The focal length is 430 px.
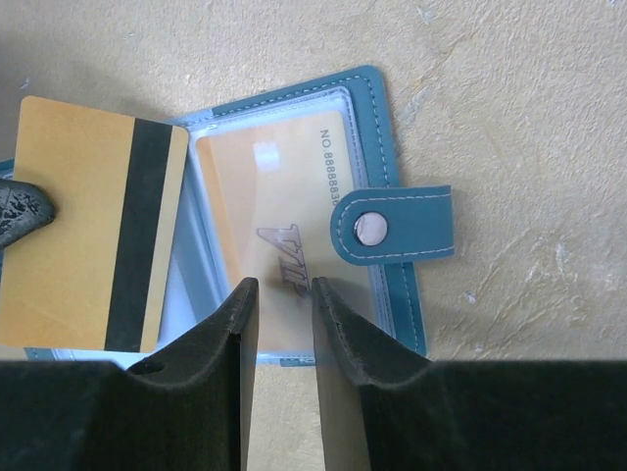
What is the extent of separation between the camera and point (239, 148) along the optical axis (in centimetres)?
14.9

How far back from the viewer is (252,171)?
0.15 m

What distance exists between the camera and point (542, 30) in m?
0.12

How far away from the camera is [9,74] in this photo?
16.6 centimetres

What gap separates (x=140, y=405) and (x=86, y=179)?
12.0cm

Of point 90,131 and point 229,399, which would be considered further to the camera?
point 90,131

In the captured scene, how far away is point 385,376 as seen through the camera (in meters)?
0.07

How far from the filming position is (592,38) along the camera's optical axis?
0.12 meters

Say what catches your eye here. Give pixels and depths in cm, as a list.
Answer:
- snap strap [395, 225]: 12.6 cm
- orange credit card [277, 195]: 15.0 cm

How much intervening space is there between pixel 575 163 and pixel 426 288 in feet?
0.19

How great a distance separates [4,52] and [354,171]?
0.15m

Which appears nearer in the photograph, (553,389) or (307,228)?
(553,389)

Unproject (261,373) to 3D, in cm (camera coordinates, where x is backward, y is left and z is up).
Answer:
(-18.1, 2.3, -5.9)

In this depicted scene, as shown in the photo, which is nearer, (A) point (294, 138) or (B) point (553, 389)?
(B) point (553, 389)

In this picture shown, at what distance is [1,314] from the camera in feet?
0.45

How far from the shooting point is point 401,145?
13.7 cm

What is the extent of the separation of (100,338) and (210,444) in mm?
109

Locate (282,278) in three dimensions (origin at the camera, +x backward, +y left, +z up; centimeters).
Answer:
(-15.9, 1.2, -1.6)
